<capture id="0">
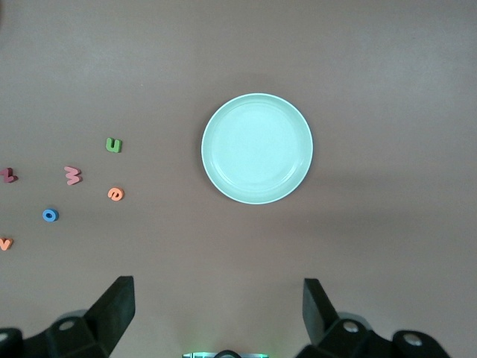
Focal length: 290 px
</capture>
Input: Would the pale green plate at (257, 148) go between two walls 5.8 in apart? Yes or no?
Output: no
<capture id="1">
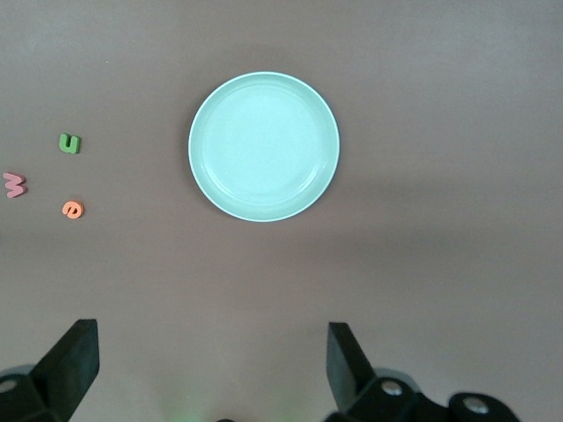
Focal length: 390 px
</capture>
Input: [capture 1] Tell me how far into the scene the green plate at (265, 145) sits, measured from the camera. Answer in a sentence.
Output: The camera sees the green plate at (265, 145) at a depth of 21.0 in.
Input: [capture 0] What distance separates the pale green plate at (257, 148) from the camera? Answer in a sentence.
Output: The depth at the pale green plate at (257, 148) is 21.0 in.
